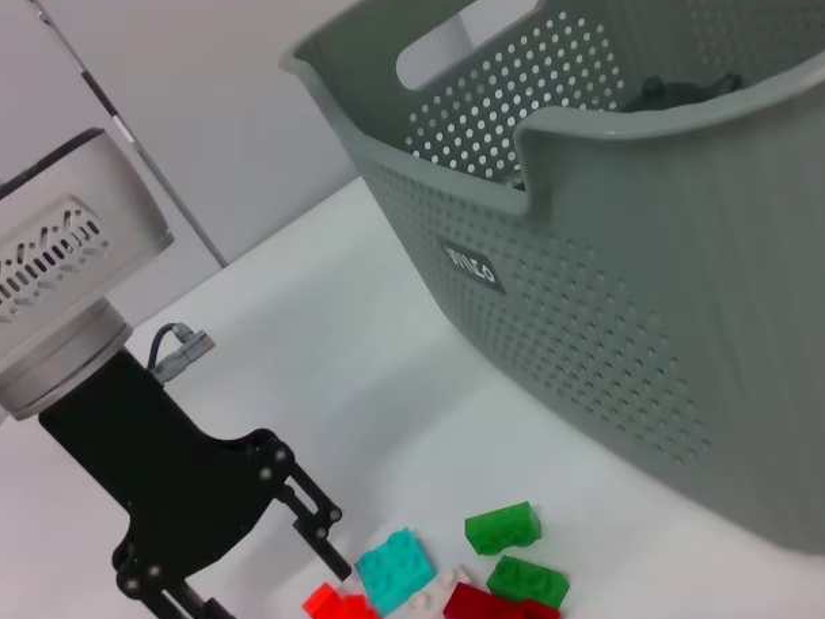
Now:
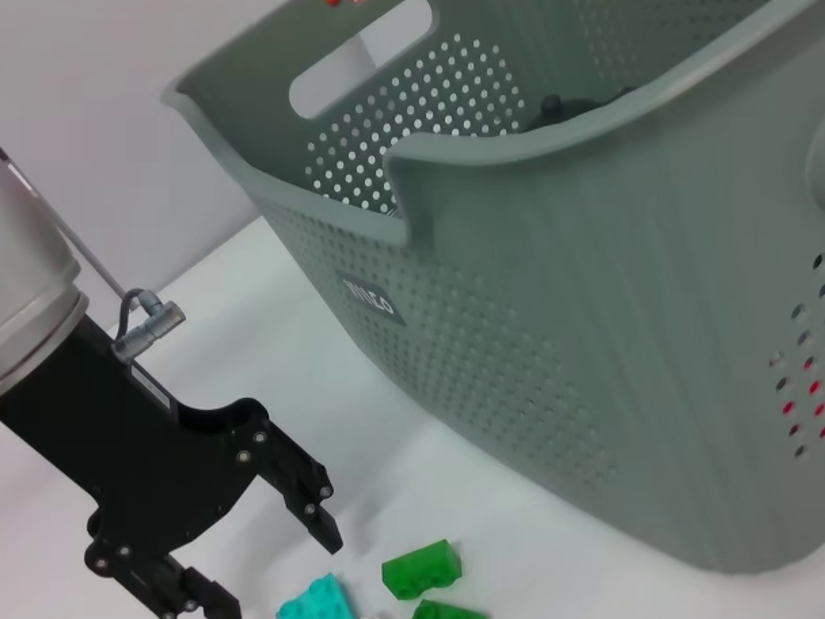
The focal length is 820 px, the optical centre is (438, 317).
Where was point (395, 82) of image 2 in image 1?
[498, 57]
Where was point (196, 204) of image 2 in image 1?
[289, 168]
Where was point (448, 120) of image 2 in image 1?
[547, 97]
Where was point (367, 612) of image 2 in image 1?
[445, 565]
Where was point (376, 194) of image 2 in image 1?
[471, 167]
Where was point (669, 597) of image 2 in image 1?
[748, 573]
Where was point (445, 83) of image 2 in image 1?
[547, 60]
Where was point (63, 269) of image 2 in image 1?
moved
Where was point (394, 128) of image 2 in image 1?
[493, 102]
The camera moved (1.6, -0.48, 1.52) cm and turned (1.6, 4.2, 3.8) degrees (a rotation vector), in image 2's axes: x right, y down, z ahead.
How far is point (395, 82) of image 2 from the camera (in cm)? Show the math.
In image 1: (498, 57)
Lens distortion: small
Without the rotation = (498, 57) rotated by (-1.6, -4.2, -3.8) degrees = (421, 81)
Shift in x = 421 - 395 = 26 px
Pixels from centre = 421 - 438 = -17 px
Depth = (focal length · move right - pixels from centre · move ahead) / shift = (820 · 1.6 - (-17) · 1.52) / 26 = (1312 - (-25.84)) / 26 = 1337.84 / 26 = 51.5 cm
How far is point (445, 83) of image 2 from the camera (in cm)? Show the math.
In image 1: (547, 60)
Lens distortion: small
Without the rotation = (547, 60) rotated by (-1.6, -4.2, -3.8) degrees = (469, 82)
Shift in x = 469 - 445 = 24 px
Pixels from centre = 469 - 438 = 31 px
Depth = (focal length · move right - pixels from centre · move ahead) / shift = (820 · 1.6 - 31 · 1.52) / 24 = (1312 - 47.12) / 24 = 1264.88 / 24 = 52.7 cm
